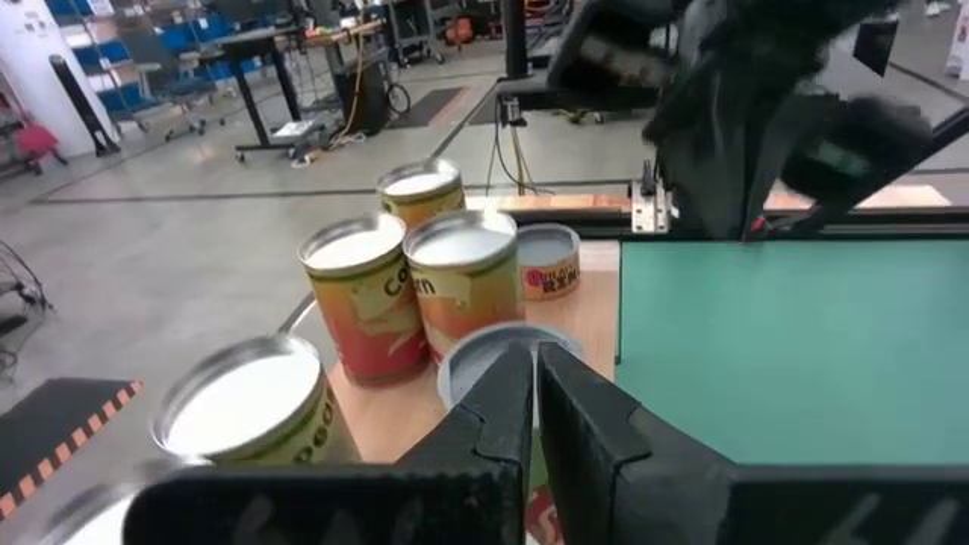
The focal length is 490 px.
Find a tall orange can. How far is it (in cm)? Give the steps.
Position in the image: (462, 247)
Endpoints: (417, 294), (517, 269)
Apparent size = √((517 − 417)² + (294 − 269)²) = 103 px
True size ≈ 5.9 cm
Distance from the camera = focal length × true size ÷ apparent size = 490 × 5.9 ÷ 103 = 28.1 cm
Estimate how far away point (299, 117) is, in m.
4.47
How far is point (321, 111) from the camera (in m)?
4.56
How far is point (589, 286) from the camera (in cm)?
39.5
